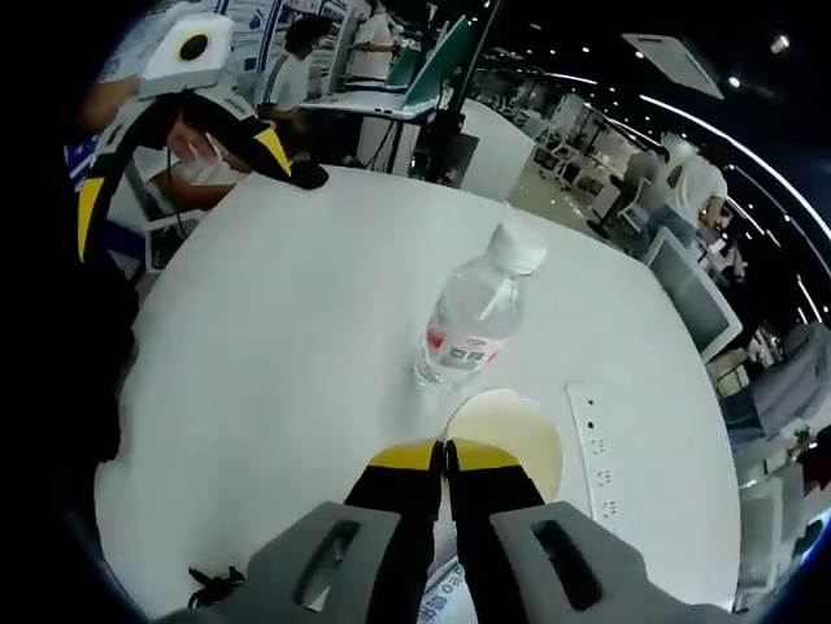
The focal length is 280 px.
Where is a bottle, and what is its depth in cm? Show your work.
Position in the image: (474, 316)
Edge pixels: (444, 287), (522, 318)
Size in pixels = √((522 - 444)² + (318 - 287)²) = 84 px
Actual size ≈ 5.7 cm
Distance = focal length × actual size / size in pixels = 280 × 5.7 / 84 = 19.0 cm
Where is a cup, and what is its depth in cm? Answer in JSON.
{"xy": [509, 436], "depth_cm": 12.3}
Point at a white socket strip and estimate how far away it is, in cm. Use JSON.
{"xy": [587, 449], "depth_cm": 27.0}
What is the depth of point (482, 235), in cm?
47.8
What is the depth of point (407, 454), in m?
0.093
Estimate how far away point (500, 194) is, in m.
2.078
